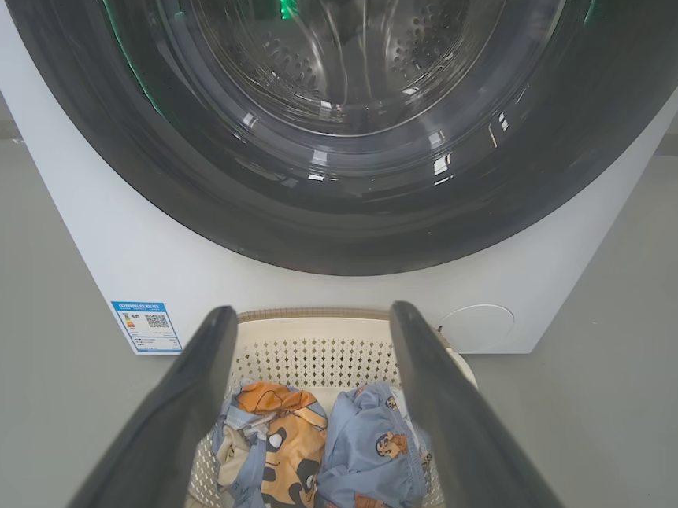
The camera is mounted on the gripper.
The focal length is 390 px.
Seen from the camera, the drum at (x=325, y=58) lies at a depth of 348 millimeters.
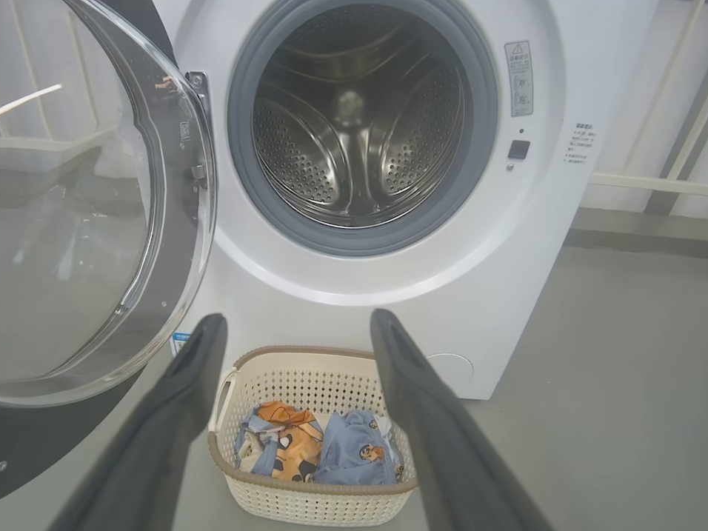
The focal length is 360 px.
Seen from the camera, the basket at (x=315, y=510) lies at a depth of 441 millimeters.
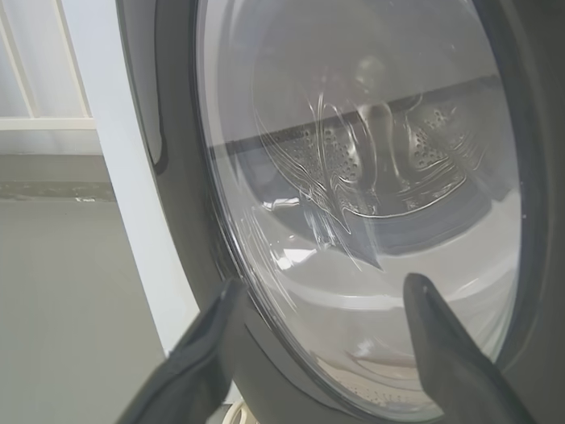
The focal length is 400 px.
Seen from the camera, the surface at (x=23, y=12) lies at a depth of 1142 millimeters.
